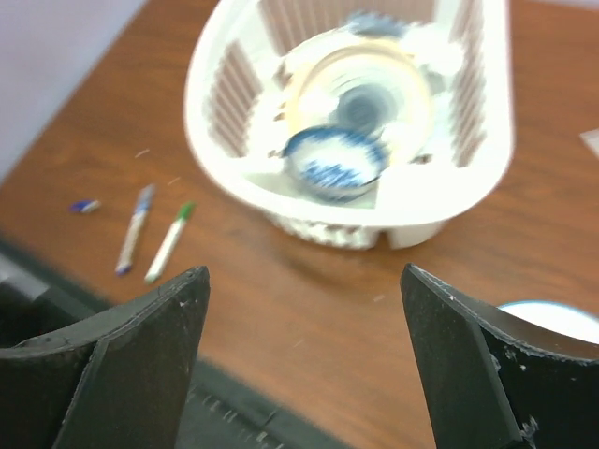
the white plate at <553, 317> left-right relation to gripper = right
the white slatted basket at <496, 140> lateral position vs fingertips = right: 0.166 meters
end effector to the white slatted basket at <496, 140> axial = 0.182 meters
